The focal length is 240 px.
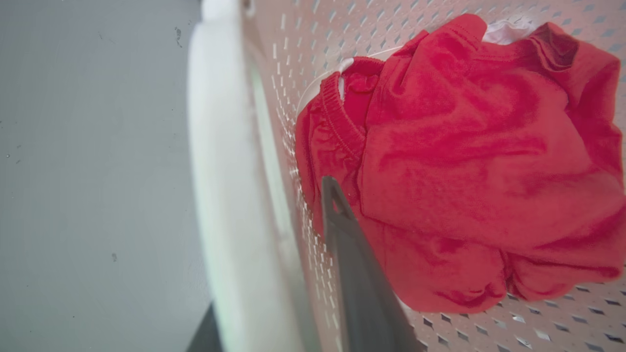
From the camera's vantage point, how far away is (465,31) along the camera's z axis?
20.2 cm

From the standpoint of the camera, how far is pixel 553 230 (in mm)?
153

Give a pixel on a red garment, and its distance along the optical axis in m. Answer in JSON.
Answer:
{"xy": [464, 161], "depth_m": 0.179}

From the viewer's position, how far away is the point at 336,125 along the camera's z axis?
207 millimetres

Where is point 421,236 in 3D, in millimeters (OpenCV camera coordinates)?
(85, 54, 186)

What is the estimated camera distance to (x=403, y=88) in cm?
20.2

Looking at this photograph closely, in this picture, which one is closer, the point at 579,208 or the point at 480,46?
the point at 579,208

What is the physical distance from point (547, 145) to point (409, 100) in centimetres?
10.7

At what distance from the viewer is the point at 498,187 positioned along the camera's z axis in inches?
6.52

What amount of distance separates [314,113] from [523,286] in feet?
0.69

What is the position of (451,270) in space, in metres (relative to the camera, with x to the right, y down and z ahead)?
(0.108, 0.080, 0.184)

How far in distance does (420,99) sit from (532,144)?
3.50 inches

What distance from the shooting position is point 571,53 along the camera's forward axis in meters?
0.19

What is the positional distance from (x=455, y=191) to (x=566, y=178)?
0.08 m

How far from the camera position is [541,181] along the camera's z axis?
168mm

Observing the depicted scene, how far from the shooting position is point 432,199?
0.567ft
